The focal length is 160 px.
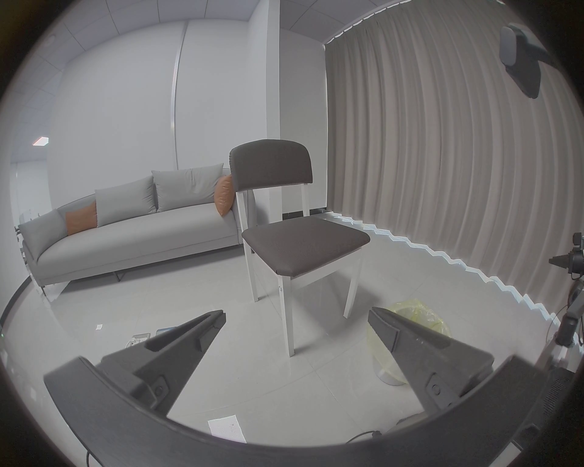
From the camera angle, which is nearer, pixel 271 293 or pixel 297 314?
pixel 297 314

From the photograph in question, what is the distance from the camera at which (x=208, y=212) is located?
42.12 inches

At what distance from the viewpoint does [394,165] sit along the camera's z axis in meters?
1.43

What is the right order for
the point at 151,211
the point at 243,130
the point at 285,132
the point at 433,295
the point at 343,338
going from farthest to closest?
1. the point at 285,132
2. the point at 243,130
3. the point at 151,211
4. the point at 433,295
5. the point at 343,338

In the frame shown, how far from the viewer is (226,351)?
0.54 metres

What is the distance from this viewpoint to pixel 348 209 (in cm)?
212.8

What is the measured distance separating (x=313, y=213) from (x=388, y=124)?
1579 mm

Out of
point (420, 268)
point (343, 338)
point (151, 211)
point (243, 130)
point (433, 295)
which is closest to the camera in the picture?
point (343, 338)

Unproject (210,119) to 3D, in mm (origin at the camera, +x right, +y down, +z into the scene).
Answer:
(-917, -1289, 1391)

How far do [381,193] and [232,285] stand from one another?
172.0 cm

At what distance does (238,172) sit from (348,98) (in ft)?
6.79

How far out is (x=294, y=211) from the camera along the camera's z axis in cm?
226.3

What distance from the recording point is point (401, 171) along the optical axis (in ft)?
4.44

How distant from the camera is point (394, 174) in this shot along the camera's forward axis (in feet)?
4.79

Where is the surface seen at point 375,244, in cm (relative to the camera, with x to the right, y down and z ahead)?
(80.5, 9.8, 142.8)

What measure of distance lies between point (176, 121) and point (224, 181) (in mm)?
1184

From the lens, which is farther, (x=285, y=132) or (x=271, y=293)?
(x=285, y=132)

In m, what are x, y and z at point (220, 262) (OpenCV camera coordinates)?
(-0.592, 0.231, 1.208)

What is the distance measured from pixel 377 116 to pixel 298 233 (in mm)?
1831

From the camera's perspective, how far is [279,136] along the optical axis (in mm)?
1144

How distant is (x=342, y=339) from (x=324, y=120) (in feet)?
8.53

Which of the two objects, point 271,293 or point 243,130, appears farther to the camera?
point 243,130

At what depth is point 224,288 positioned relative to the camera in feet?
3.03
